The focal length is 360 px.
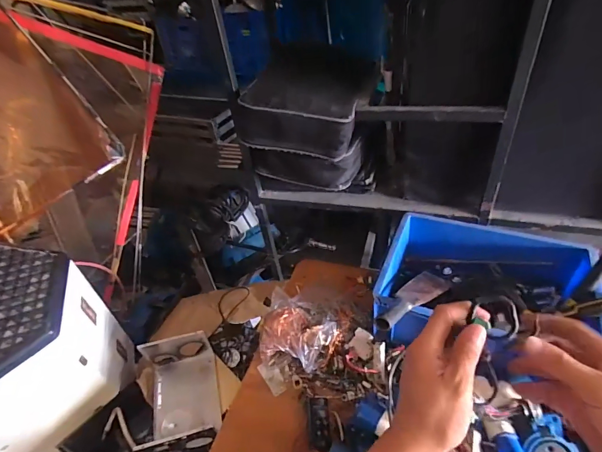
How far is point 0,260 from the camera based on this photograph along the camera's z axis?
40.92 inches

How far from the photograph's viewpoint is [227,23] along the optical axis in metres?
2.054

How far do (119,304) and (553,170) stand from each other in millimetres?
1678

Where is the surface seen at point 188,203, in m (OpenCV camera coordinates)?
(-0.617, -0.122, 1.948)

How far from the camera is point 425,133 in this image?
945 millimetres

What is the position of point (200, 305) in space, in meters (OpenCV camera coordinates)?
(-0.418, 0.333, 1.478)

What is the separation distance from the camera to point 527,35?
0.744m

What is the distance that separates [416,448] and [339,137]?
2.593 ft

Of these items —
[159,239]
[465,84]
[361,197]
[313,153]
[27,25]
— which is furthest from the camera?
[159,239]

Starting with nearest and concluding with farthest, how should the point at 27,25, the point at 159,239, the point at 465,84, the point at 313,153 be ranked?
the point at 465,84
the point at 313,153
the point at 27,25
the point at 159,239

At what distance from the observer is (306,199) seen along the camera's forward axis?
1219 mm

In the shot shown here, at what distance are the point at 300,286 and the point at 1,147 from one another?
120.9 cm

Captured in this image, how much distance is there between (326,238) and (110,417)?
1167 mm

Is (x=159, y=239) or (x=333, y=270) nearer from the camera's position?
(x=333, y=270)

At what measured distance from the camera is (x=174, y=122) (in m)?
1.804

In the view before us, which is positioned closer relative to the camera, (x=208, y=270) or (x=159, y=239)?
(x=208, y=270)

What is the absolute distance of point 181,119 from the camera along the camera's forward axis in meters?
1.784

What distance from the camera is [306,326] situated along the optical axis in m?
0.992

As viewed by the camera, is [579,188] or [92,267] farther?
[92,267]

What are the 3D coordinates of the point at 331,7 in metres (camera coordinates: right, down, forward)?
(0.133, -0.943, 1.531)

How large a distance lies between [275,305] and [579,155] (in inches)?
38.16

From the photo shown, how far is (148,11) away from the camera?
2352 mm

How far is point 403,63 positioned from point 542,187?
0.589 m
